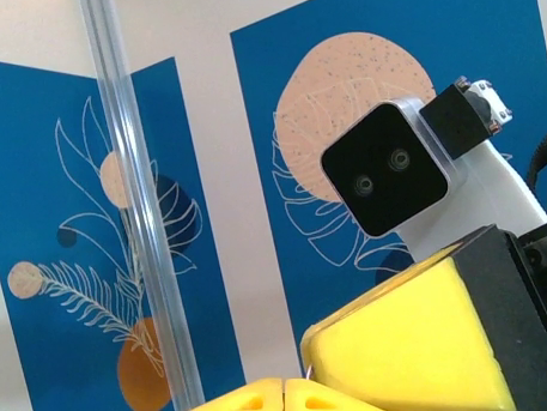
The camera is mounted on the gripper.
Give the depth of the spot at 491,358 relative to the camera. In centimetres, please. 10
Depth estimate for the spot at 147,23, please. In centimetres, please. 82
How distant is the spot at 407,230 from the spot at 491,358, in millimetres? 97
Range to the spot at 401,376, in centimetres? 9
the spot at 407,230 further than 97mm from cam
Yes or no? Yes
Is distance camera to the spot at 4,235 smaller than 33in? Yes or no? Yes
